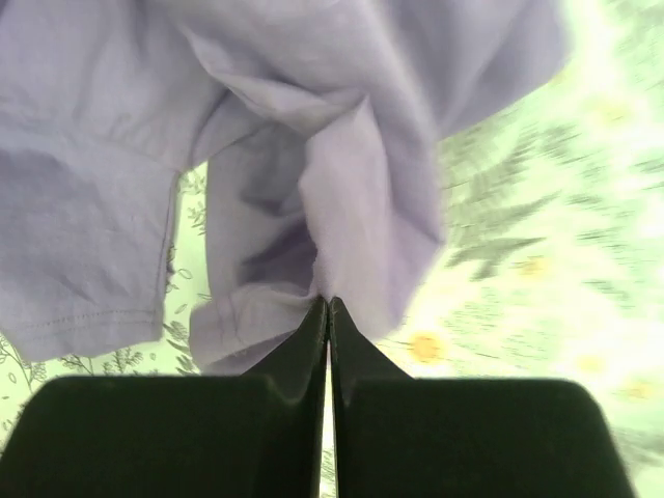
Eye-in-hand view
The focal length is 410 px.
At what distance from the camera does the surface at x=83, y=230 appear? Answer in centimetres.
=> Approximately 22.2 centimetres
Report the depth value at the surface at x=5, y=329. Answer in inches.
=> Approximately 7.7 inches
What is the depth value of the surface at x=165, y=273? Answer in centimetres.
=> Approximately 23.7 centimetres
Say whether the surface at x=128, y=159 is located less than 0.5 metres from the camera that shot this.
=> Yes
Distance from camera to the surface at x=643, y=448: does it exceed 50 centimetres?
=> No
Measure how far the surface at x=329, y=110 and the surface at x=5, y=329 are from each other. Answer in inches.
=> Approximately 7.4 inches
